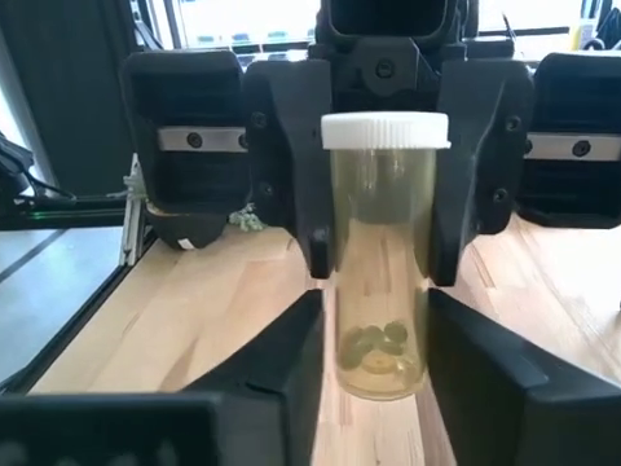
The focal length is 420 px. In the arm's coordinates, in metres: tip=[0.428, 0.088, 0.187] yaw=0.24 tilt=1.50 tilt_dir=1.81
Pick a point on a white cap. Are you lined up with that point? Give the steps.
White cap: at (362, 130)
Going straight down, the gripper lands: below the image
Offset right in the image ≈ -0.003 m
Offset up in the image ≈ -0.008 m (measured parallel to the ground, though from here the point appears above the landing spot)
Image right, in the arm's axes = (cos(yaw), sin(yaw)) = (cos(0.24), sin(0.24)) = (0.971, 0.238)
Image up, in the arm's axes = (-sin(yaw), cos(yaw)) = (-0.238, 0.971)
Move = offset right × image right + offset up × image up = -0.003 × (0.971, 0.238) + (-0.008) × (-0.238, 0.971) = (-0.001, -0.008) m
New position = tip + move = (0.428, 0.088) + (-0.001, -0.008) = (0.427, 0.080) m
Distance to move = √((-0.001)² + (-0.008)²) = 0.008 m
Lined up (within 0.02 m)? 0.008 < 0.02, so yes
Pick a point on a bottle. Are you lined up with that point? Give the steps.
Bottle: at (383, 144)
Going straight down, the gripper lands: below the image
Offset right in the image ≈ 0.001 m
Offset up in the image ≈ -0.008 m (measured parallel to the ground, though from here the point appears above the landing spot)
Image right, in the arm's axes = (cos(yaw), sin(yaw)) = (cos(0.24), sin(0.24)) = (0.971, 0.238)
Image up, in the arm's axes = (-sin(yaw), cos(yaw)) = (-0.238, 0.971)
Move = offset right × image right + offset up × image up = 0.001 × (0.971, 0.238) + (-0.008) × (-0.238, 0.971) = (0.003, -0.008) m
New position = tip + move = (0.428, 0.088) + (0.003, -0.008) = (0.431, 0.080) m
Distance to move = √(0.003² + (-0.008)²) = 0.009 m
Lined up (within 0.02 m)? 0.009 < 0.02, so yes
